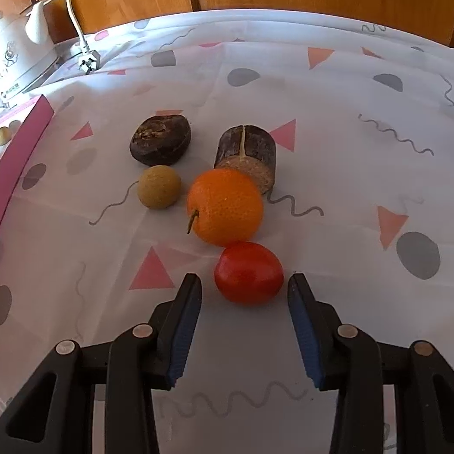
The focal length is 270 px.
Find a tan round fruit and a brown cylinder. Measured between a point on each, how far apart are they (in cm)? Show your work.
Tan round fruit: pixel (159, 187), depth ≈ 14.7 cm
Brown cylinder: pixel (248, 157), depth ≈ 13.3 cm
Offset across the image ≈ 5.2 cm
Depth offset = 14.7 - 13.3 = 1.4 cm
Total distance = sqrt(offset across the image^2 + depth offset^2) = sqrt(5.2^2 + 1.4^2) = 5.4 cm
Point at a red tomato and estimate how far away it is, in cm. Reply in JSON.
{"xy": [248, 272], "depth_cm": 11.1}
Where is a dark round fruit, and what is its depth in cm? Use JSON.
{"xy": [160, 139], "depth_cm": 16.4}
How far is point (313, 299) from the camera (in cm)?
9.5
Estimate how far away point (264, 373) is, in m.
0.10
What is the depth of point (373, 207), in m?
0.14
